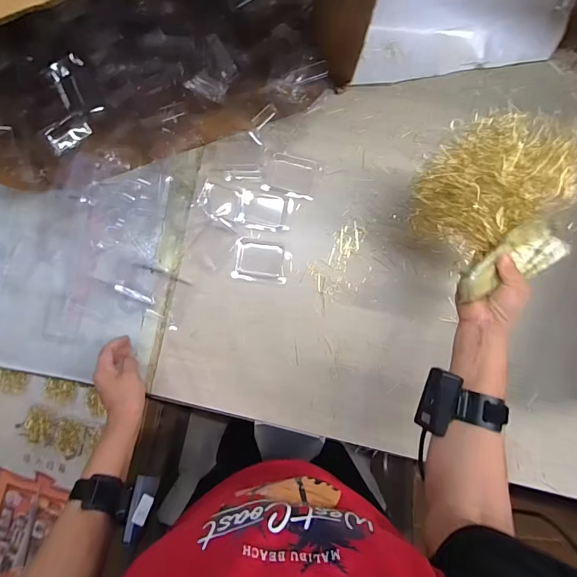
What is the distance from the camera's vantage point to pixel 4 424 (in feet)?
2.220

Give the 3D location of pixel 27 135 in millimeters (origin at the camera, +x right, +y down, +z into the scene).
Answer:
(-409, -240, 515)

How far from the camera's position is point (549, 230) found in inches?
17.90

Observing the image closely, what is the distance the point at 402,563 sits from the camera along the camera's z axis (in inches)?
11.16

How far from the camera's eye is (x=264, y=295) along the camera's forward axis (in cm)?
60.0

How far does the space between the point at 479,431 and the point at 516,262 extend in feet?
0.667

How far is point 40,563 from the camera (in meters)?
0.369

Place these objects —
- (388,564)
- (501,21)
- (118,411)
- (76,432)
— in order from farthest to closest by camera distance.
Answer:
(76,432)
(501,21)
(118,411)
(388,564)

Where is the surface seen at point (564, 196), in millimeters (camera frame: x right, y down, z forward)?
(284, -96, 381)

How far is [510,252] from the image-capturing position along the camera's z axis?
454 mm

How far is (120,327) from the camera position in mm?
610

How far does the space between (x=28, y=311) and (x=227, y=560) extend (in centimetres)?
54.9

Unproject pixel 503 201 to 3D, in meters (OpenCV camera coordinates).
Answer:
(0.228, -0.094, 0.391)

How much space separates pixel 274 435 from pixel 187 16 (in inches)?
27.76

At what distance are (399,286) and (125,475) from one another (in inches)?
18.75

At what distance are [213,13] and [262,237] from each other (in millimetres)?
345

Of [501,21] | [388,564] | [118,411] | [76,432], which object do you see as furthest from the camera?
[76,432]

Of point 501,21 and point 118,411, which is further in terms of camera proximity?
point 501,21

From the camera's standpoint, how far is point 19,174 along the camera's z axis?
0.531 metres

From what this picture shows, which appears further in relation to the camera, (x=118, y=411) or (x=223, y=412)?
(x=223, y=412)

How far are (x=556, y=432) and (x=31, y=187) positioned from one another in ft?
3.061

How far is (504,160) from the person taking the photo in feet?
1.212

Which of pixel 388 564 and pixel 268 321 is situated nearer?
pixel 388 564
